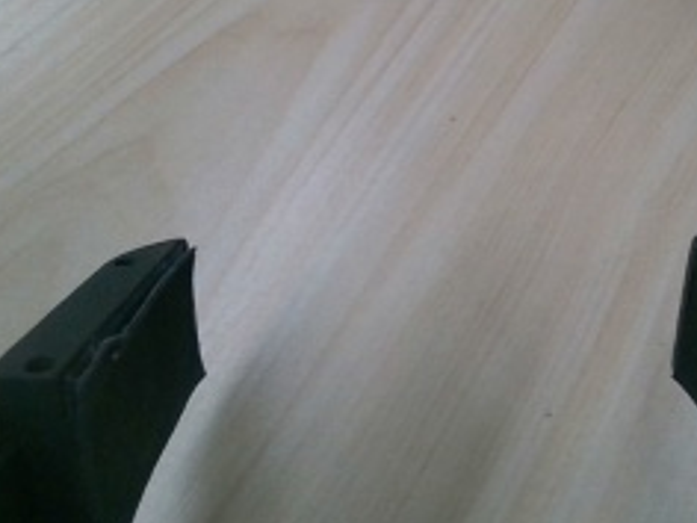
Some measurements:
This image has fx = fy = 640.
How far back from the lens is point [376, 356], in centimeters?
about 13.2 cm
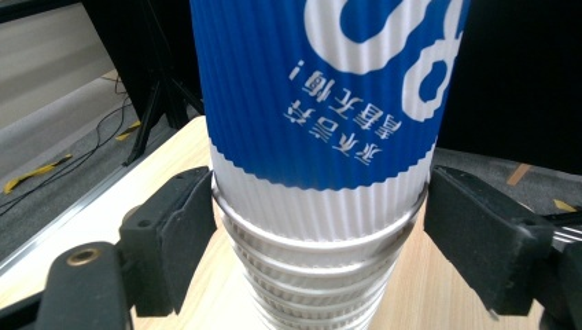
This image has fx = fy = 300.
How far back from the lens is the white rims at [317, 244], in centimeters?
about 8.1 cm
